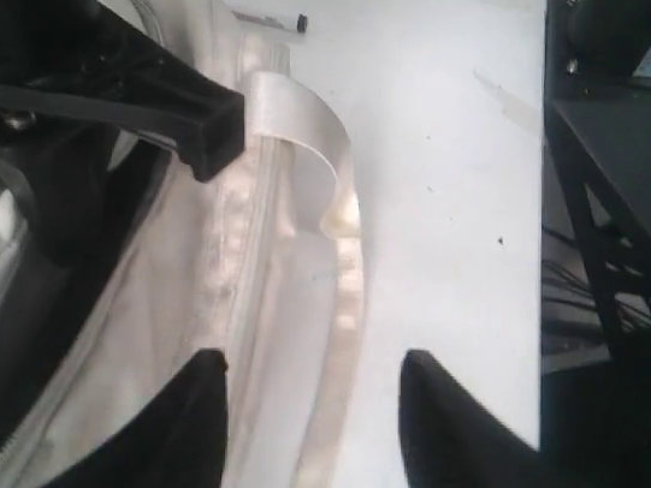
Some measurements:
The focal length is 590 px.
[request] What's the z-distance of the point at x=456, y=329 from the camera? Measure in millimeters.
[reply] approx. 357 millimeters
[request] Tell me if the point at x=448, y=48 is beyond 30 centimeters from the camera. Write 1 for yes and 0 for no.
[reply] 1
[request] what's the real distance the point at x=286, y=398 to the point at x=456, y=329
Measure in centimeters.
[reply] approx. 10.9 centimeters
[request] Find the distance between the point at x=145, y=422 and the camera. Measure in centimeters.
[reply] approx. 8.7 centimeters
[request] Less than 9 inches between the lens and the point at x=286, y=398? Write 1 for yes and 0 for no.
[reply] 0
